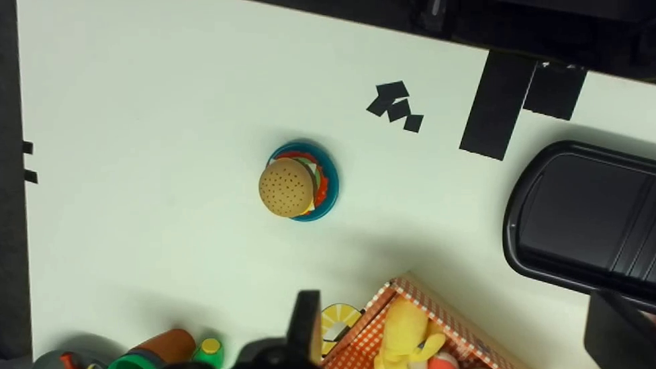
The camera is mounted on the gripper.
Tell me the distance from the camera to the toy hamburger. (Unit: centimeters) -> approx. 56.7 centimetres
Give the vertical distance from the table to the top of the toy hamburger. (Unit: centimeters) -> approx. 5.9 centimetres
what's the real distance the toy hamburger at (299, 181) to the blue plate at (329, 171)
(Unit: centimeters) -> approx. 5.1 centimetres
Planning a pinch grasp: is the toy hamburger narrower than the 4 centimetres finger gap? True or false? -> false
